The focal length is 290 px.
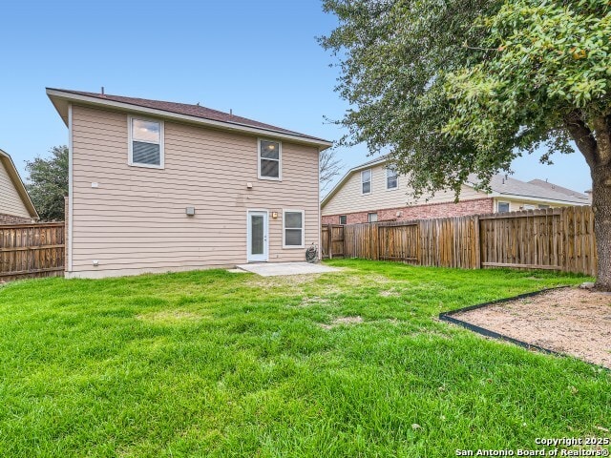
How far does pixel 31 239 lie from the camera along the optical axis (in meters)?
8.41

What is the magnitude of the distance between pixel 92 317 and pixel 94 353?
1.38 metres

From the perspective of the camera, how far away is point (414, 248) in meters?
10.7

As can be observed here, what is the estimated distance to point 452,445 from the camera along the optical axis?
1515mm

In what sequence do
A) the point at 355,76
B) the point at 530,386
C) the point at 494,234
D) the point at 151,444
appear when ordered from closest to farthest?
the point at 151,444, the point at 530,386, the point at 355,76, the point at 494,234

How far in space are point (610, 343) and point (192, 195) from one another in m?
9.29

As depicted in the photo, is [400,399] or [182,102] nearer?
[400,399]

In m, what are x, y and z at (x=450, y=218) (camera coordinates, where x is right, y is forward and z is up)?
(4.76, 9.64, 0.33)

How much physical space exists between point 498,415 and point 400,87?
5.20m

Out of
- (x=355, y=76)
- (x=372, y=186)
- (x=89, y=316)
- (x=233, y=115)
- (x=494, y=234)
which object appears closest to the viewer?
(x=89, y=316)

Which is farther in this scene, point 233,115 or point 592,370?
point 233,115

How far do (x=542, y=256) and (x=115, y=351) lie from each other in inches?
364

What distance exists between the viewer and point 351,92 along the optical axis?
23.2 ft

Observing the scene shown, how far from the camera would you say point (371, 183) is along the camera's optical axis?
56.9 feet

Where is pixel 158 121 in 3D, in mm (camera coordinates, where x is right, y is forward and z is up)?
(-4375, 8695, 3186)

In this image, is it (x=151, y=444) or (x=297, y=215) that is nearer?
(x=151, y=444)

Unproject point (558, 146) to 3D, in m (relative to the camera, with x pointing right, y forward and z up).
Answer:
(6.50, 7.52, 2.12)

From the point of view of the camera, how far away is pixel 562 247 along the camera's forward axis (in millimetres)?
7180

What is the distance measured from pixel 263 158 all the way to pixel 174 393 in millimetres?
9080

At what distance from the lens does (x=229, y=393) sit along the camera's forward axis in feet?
6.73

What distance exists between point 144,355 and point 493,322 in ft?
12.5

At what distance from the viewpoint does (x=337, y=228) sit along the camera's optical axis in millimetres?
14203

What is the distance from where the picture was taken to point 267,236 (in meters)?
10.2
